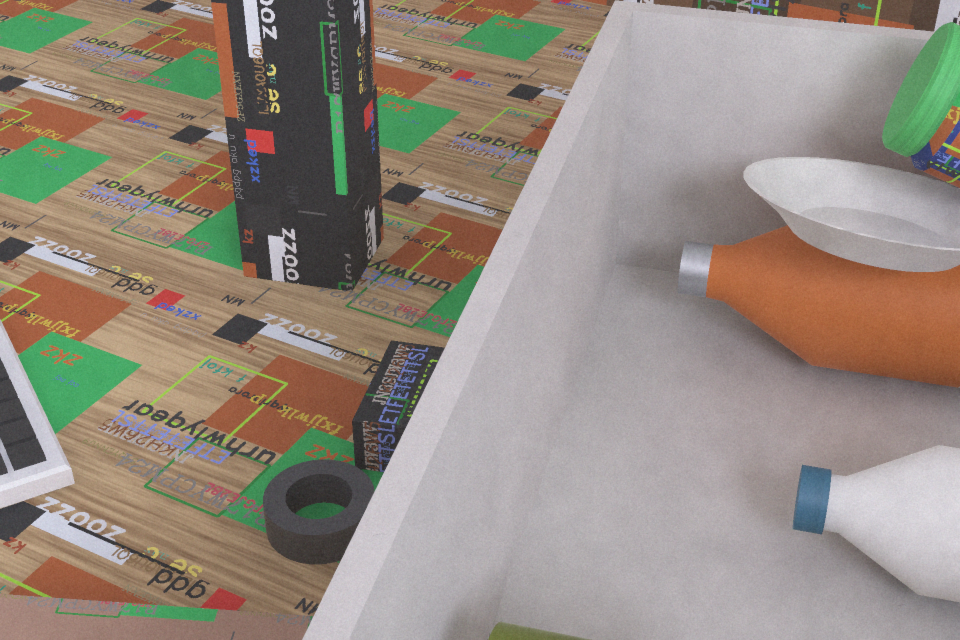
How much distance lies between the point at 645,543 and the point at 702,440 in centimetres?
8.5

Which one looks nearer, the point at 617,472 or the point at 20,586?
the point at 20,586

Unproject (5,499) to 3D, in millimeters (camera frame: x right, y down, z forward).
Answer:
(-233, 88, 660)

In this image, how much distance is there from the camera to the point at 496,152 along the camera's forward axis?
973 millimetres

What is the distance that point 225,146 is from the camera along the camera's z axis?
98.0 cm

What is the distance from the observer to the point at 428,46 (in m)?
1.129

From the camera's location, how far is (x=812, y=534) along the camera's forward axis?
2.117 feet

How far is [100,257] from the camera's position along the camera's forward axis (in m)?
0.856

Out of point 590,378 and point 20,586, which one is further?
point 590,378

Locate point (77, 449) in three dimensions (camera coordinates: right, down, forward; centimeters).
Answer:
(-21.0, 6.8, 70.1)

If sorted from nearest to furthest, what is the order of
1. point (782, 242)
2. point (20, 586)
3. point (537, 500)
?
point (20, 586) < point (537, 500) < point (782, 242)

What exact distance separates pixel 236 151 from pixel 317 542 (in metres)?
0.266

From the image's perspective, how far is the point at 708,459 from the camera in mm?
690

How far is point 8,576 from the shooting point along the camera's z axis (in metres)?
0.626

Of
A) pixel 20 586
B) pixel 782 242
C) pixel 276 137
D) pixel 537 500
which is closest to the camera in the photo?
pixel 20 586

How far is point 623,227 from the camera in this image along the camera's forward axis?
2.716ft

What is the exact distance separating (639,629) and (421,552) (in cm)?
18.7

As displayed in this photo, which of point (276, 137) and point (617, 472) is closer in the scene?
point (617, 472)

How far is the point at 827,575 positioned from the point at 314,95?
1.229 feet

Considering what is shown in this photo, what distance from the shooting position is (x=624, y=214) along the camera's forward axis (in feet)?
2.698

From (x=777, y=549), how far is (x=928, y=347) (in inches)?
5.68

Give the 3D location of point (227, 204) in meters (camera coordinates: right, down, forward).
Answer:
(-0.171, -0.078, 0.911)

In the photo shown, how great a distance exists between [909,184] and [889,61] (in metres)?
0.068
